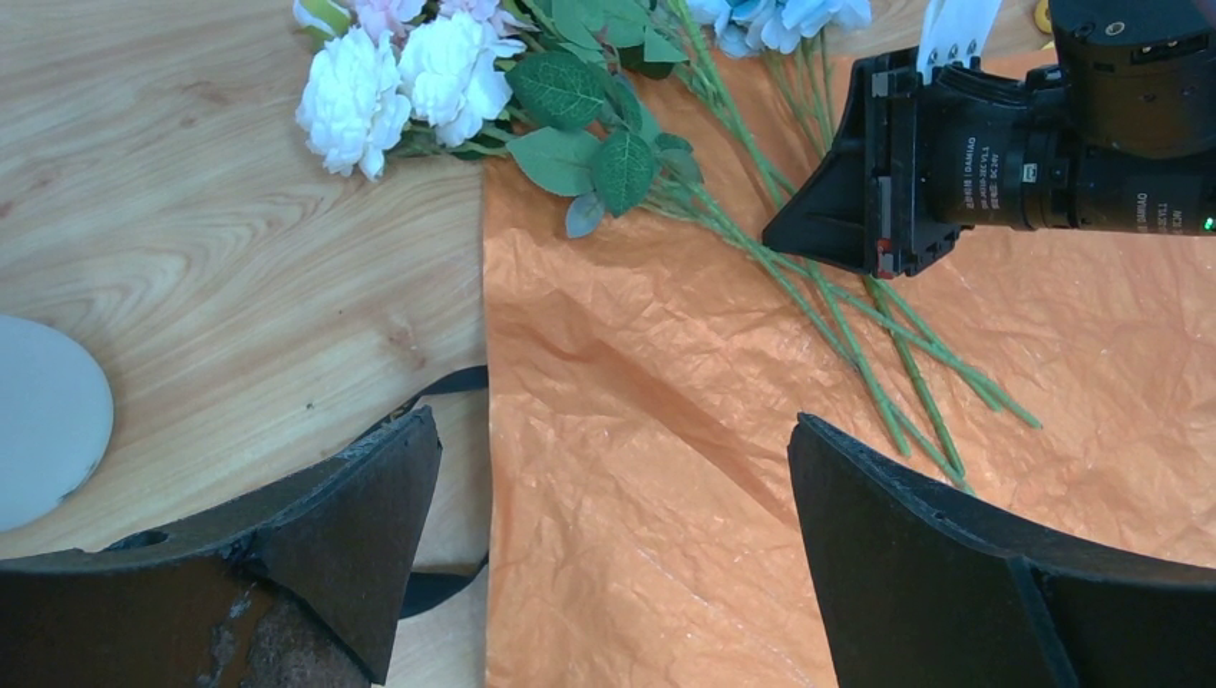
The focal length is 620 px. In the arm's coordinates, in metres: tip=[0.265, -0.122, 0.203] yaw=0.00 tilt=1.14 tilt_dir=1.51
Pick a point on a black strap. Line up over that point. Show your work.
Black strap: pixel (432, 588)
Where the gripper would land: (566, 464)
Offset right in the picture: about -0.064 m
Offset up in the picture: about -0.062 m
Picture right, in the arm's axes = (cos(yaw), sin(yaw)) = (cos(0.00), sin(0.00)) = (1.000, 0.000)
Picture up, in the arm's axes = (-sin(yaw), cos(yaw)) = (0.000, 1.000)
Move = offset right * picture right + offset up * picture up = -0.064 * (1.000, 0.000) + (-0.062) * (0.000, 1.000) = (-0.064, -0.062) m
New position = tip + move = (0.265, -0.122) + (-0.064, -0.062) = (0.201, -0.184) m
Distance to move = sqrt((-0.064)^2 + (-0.062)^2) = 0.089 m
Lined up before moving (within 0.02 m)? 0.089 >= 0.02, so no
